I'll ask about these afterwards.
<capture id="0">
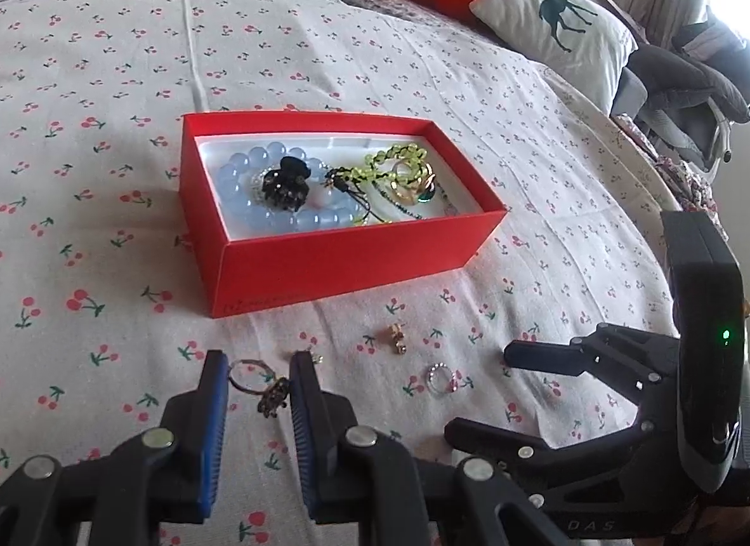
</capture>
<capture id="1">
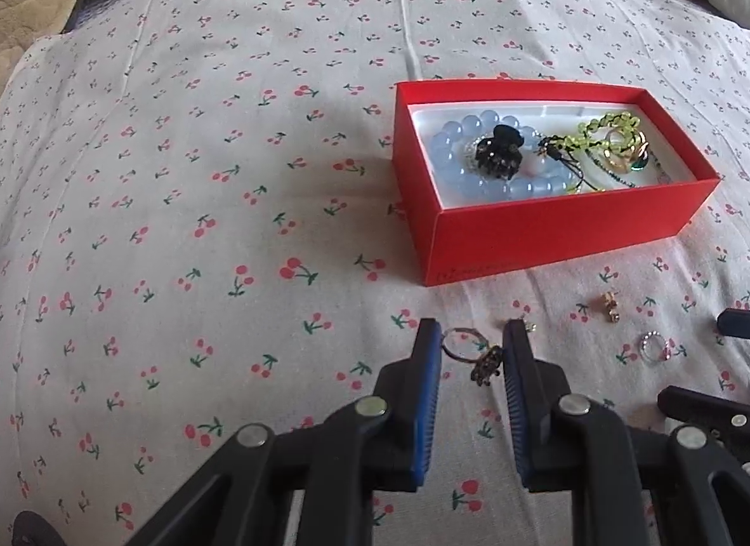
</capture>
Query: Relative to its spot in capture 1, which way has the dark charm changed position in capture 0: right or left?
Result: left
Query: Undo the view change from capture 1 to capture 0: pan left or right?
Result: left
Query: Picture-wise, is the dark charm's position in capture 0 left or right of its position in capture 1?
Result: left
